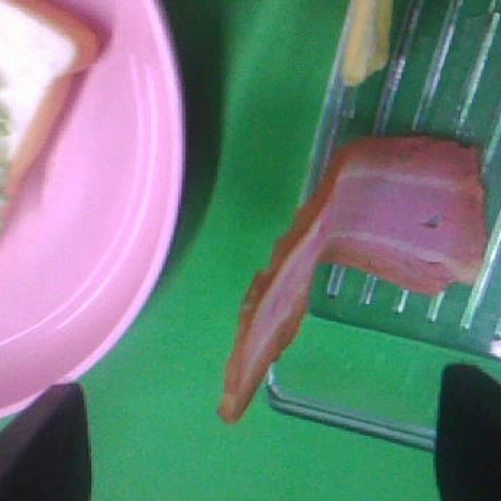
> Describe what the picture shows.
A strip of bacon hangs over the edge of a clear ridged tray on a green surface, next to a pink plate holding a slice of bread, with dark gripper fingers at the bottom corners.
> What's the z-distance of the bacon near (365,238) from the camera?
The estimated depth of the bacon near (365,238) from the camera is 0.225 meters.
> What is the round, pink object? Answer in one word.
Plate
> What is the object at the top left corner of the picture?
It is a slice of white bread with a brown crust.
